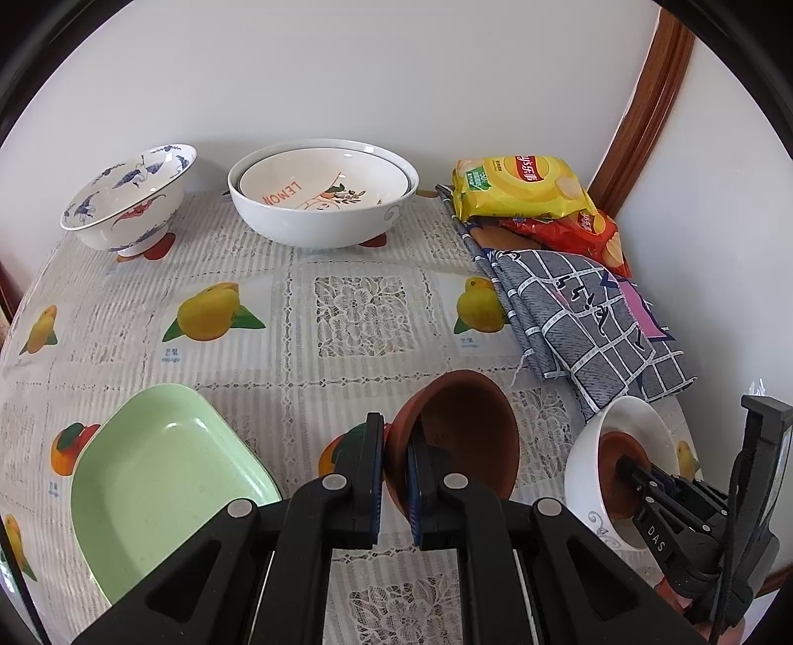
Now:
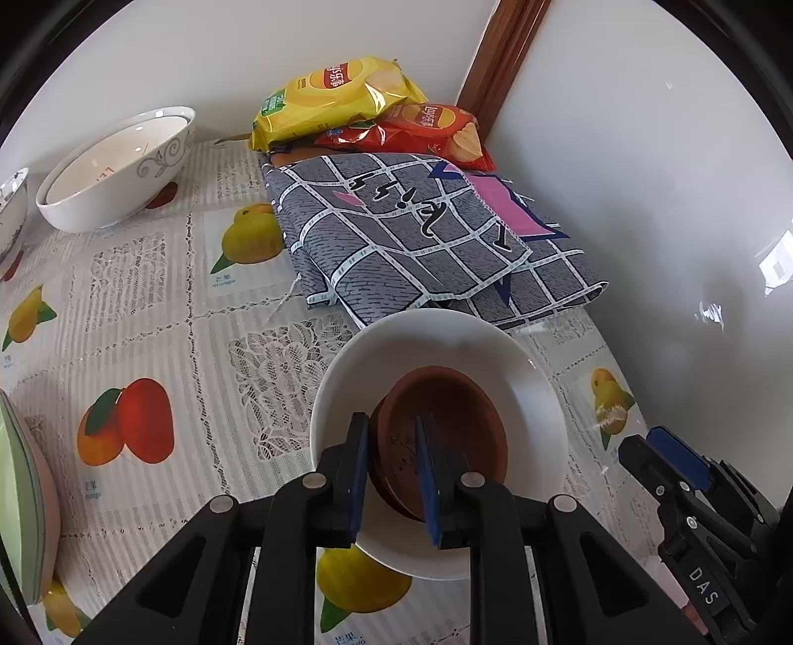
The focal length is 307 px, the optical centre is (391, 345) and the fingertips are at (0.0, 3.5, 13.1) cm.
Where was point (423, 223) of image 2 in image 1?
[598, 323]
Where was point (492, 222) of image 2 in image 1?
[634, 326]
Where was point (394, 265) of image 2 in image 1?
[609, 364]
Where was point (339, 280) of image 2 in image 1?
[580, 368]
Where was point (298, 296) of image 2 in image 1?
[525, 368]
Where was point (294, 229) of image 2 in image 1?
[535, 318]
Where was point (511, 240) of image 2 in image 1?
[644, 341]
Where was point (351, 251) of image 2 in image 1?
[586, 349]
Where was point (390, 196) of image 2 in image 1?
[580, 299]
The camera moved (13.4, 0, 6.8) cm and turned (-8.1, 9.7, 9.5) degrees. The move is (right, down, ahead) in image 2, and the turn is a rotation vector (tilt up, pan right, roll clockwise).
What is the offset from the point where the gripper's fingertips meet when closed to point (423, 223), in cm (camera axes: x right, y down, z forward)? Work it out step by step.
Same point in image 1: (598, 323)
Lens distortion: too large to triangulate
Depth by eye ≈ 22.0 cm
Right of the camera ≈ 2.4 cm
Down from the camera ≈ -9.3 cm
Offset = (right, down, depth) - fingertips = (2.4, -9.3, 22.0) - (0.0, 3.5, 13.1) = (2.4, -12.8, 8.9) cm
Between the fingers? no
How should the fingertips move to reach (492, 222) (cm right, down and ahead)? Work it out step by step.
Same point in image 1: (634, 326)
Lens distortion: too large to triangulate
Depth by eye ≈ 23.6 cm
Right of the camera ≈ 8.6 cm
Down from the camera ≈ -10.5 cm
Offset = (right, down, depth) - fingertips = (8.6, -10.5, 23.6) - (0.0, 3.5, 13.1) = (8.6, -14.0, 10.5) cm
Between the fingers? no
